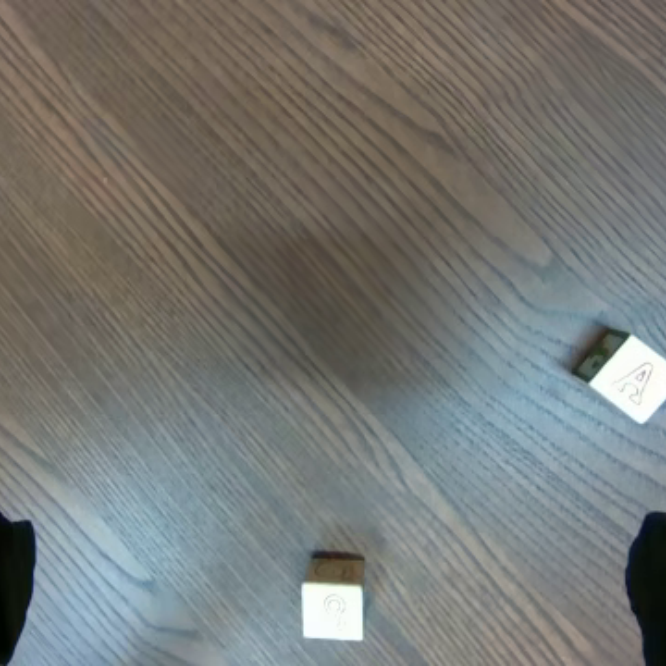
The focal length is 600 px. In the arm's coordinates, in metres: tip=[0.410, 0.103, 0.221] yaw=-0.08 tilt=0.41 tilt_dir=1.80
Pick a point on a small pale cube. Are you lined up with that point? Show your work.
Small pale cube: pixel (332, 589)
Going straight down, the gripper lands at: (359, 371)
Gap right in the picture ~ -0.010 m
Gap up in the picture ~ -0.107 m
Picture right, in the arm's axes = (cos(yaw), sin(yaw)) = (cos(-0.08), sin(-0.08)) = (0.997, -0.080)
Picture up, in the arm's axes = (-sin(yaw), cos(yaw)) = (0.080, 0.997)
Move = gap right * picture right + gap up * picture up = -0.010 * (0.997, -0.080) + (-0.107) * (0.080, 0.997) = (-0.019, -0.106) m
New position = tip + move = (0.410, 0.103) + (-0.019, -0.106) = (0.391, -0.003) m
Length of the move = sqrt((-0.019)**2 + (-0.106)**2) = 0.108 m
Lined up (within 0.02 m)? 0.108 >= 0.02, so no
